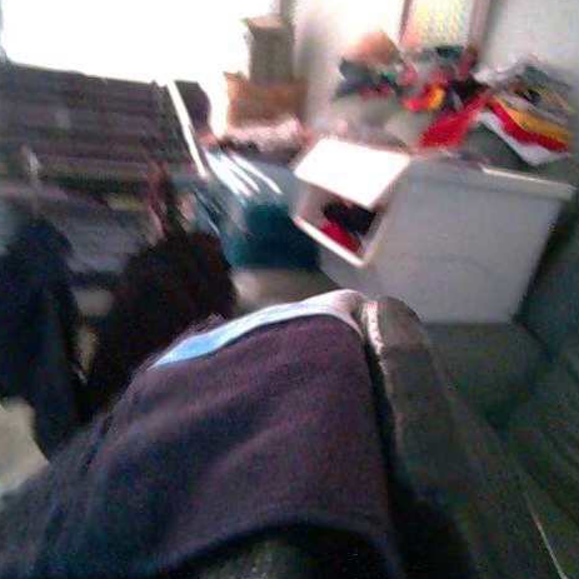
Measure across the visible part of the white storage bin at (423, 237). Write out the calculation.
Physical size ≈ 45.9 cm
Opposite edges: (293, 212), (536, 259)
Size in pixels = √((536 - 293)² + (259 - 212)²) = 248 px
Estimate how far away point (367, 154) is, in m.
0.840
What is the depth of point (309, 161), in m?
0.981
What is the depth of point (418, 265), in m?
0.814
